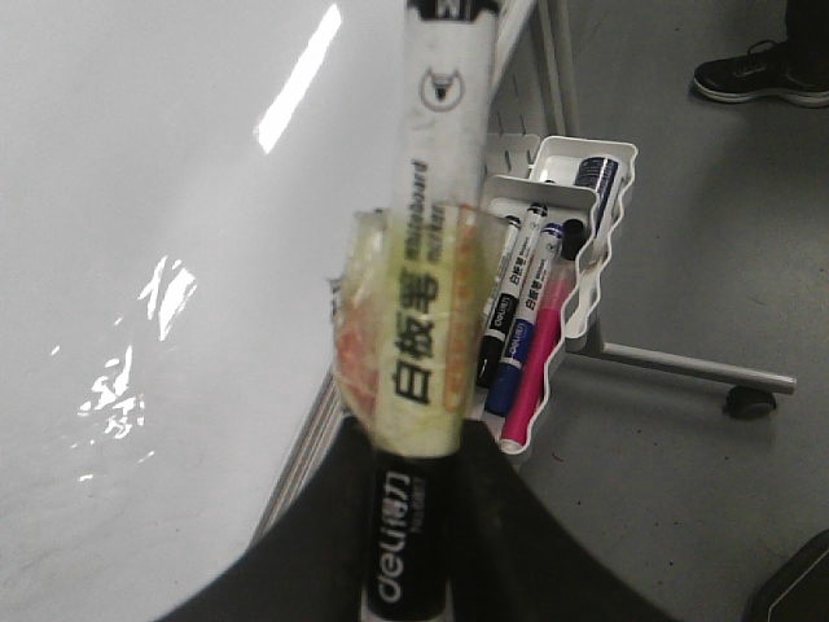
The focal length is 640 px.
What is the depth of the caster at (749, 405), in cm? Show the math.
Real size: about 5.2 cm
Opposite edges: (749, 388), (749, 420)
Size in pixels = 420 - 388 = 32 px
Depth = focal length * real size / size in pixels = 640 * 5.2 / 32 = 104.0 cm
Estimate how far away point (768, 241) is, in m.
1.166
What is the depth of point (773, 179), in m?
1.234
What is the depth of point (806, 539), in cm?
90.0
